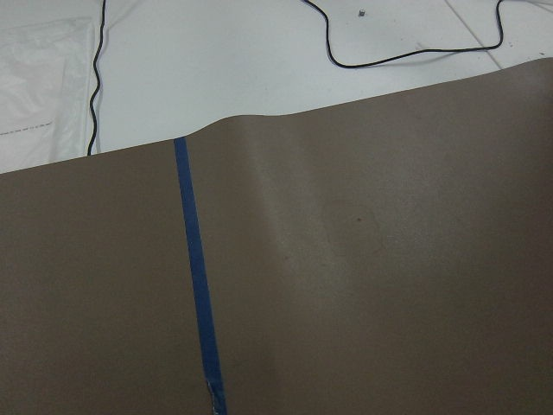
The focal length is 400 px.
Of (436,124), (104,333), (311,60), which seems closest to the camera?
(104,333)

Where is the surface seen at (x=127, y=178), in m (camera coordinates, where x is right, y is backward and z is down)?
(-0.121, -0.324, -0.025)

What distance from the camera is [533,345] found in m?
0.244

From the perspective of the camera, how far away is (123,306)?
0.882ft

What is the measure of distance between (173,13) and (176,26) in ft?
0.110

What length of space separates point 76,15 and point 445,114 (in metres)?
0.580

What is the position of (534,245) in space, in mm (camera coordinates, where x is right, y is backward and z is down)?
(179, -278, 24)

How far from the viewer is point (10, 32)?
2.006ft

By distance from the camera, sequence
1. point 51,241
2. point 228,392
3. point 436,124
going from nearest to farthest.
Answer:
point 228,392
point 51,241
point 436,124

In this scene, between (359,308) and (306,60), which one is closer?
(359,308)

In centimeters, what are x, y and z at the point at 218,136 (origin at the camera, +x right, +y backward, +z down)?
(-5.0, -34.0, -6.2)

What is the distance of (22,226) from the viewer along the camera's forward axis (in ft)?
1.002

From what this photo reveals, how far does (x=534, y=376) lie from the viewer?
0.769 feet

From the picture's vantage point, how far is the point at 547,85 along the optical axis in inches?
14.07

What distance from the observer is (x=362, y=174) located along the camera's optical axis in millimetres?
316

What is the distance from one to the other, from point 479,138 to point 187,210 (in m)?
0.243

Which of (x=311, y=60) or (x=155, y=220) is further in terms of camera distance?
(x=311, y=60)

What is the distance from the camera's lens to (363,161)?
323 millimetres

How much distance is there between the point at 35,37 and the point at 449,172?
0.618m

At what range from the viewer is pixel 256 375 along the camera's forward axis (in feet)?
0.793

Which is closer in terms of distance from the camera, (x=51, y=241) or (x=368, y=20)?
(x=51, y=241)

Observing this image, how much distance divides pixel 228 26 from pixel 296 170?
381 millimetres

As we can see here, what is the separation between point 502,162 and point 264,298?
0.704ft
